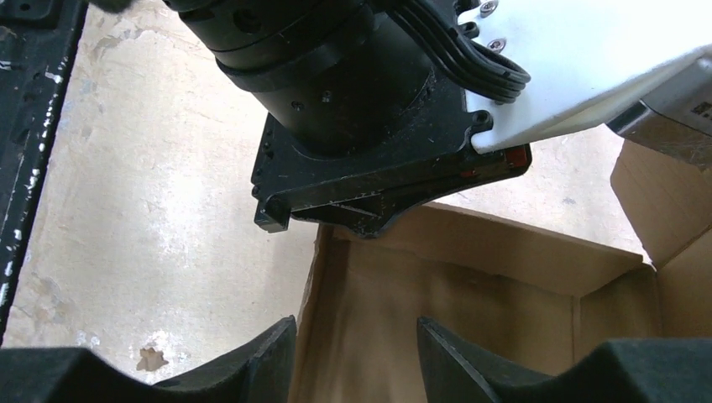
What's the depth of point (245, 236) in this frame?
Around 23.1 centimeters.
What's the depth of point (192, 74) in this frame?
Around 24.4 centimeters.
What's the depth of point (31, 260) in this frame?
Around 21.1 centimeters.
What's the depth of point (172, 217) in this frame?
Around 22.7 centimeters.
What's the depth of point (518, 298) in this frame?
Around 24.5 centimeters.
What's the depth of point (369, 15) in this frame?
Around 8.4 centimeters.
